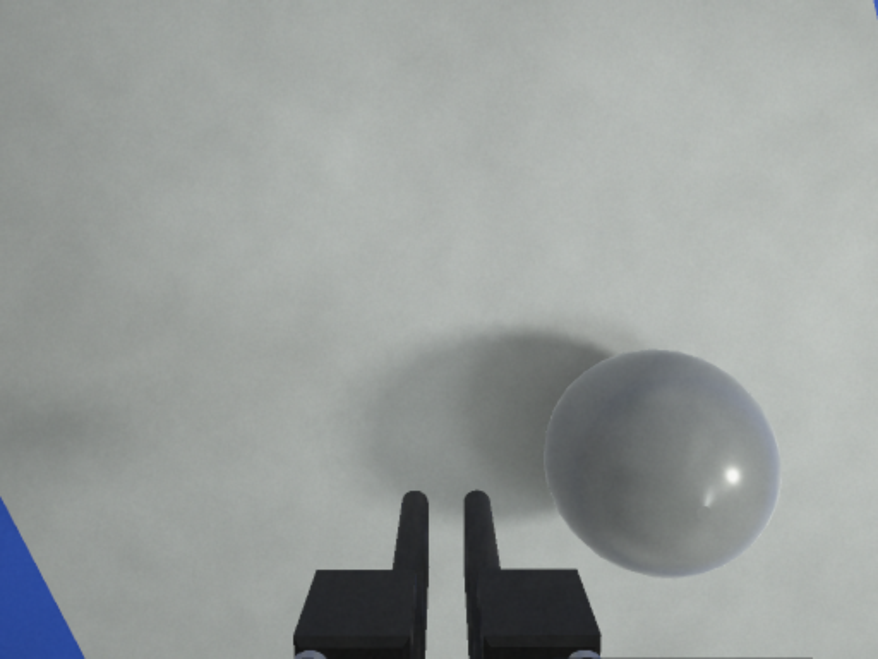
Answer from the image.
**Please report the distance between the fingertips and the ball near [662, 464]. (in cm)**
5.8 centimeters

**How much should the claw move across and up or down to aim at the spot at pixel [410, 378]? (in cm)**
left 1.2 centimeters, up 1.2 centimeters

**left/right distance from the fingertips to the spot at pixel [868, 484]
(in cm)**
right 15.5 centimeters

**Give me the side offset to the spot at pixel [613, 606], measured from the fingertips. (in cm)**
right 6.4 centimeters

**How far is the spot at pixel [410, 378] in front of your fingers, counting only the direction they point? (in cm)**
8.2 centimeters

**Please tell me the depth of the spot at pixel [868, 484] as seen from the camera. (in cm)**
22.0 centimeters

